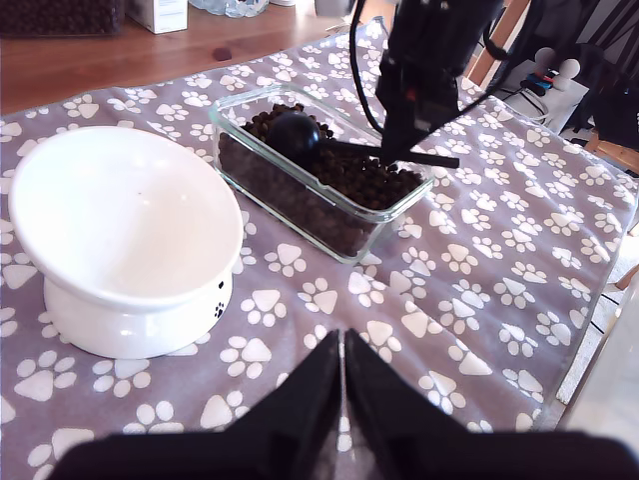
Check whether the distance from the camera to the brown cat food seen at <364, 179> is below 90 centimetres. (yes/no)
yes
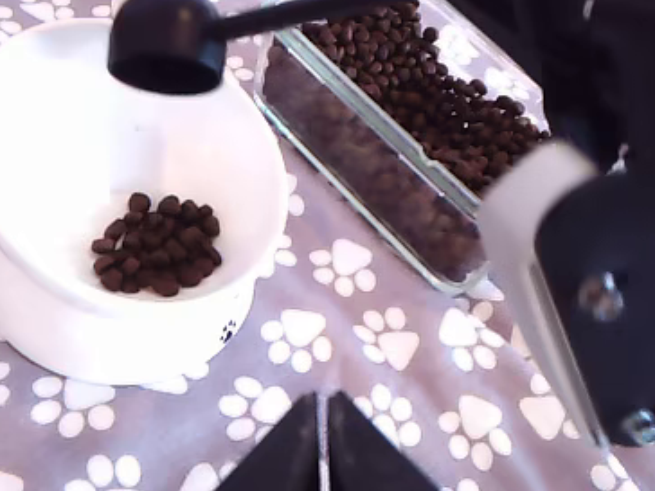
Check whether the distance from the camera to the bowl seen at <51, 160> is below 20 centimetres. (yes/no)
no
